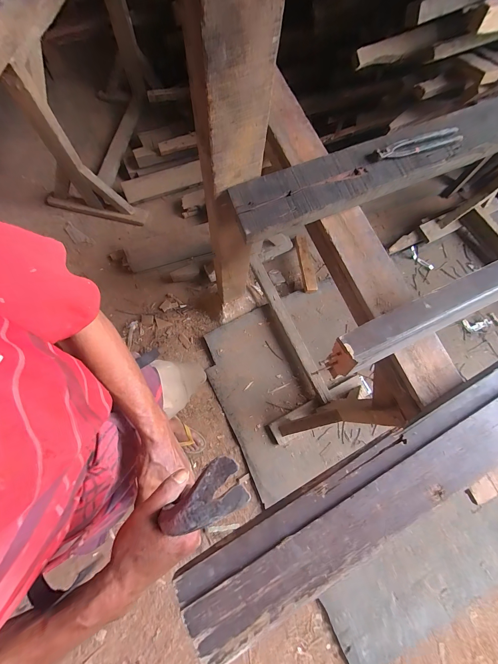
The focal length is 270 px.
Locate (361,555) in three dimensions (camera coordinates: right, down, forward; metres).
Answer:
(0.182, 0.362, 0.439)

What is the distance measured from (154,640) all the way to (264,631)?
3.394 feet

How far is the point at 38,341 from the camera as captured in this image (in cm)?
25.9

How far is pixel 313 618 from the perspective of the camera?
3.468ft

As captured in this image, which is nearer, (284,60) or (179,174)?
(284,60)

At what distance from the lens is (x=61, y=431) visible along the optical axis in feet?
0.865

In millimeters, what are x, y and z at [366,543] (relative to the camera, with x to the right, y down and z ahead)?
(193, 347, 445)

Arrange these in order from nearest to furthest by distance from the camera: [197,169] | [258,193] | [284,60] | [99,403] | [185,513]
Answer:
[185,513] < [99,403] < [258,193] < [284,60] < [197,169]

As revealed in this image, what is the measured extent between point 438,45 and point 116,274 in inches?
60.30

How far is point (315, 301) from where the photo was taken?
4.516 ft

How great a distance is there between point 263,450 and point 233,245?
0.877m

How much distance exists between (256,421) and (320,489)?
0.758 m

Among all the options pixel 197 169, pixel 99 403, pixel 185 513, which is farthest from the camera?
pixel 197 169

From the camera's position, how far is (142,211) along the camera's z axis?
1.480 m

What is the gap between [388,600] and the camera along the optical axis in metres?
1.050

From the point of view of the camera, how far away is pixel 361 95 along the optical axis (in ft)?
4.435

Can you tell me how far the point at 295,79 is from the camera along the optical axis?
130.7cm

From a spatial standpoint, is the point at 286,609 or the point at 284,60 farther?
the point at 284,60

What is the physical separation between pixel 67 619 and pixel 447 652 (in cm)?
148.7

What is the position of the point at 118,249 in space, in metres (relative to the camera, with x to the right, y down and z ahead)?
(-0.691, -0.438, 1.438)

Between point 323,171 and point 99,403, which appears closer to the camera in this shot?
point 99,403

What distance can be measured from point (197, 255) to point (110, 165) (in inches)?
30.92

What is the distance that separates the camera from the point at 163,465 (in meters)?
0.430
